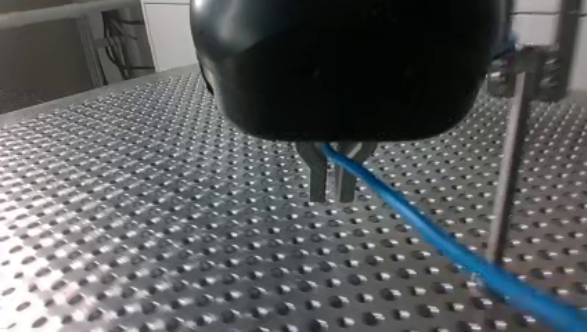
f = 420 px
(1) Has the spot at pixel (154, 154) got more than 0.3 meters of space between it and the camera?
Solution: Yes
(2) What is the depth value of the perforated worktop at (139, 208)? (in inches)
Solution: About 12.5 inches
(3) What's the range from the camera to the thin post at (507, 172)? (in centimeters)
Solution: About 19.5 centimeters
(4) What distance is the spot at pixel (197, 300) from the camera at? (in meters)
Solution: About 0.229 meters
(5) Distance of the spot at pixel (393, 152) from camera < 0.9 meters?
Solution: Yes
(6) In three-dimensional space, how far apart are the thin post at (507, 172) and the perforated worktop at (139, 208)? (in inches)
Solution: About 9.8 inches
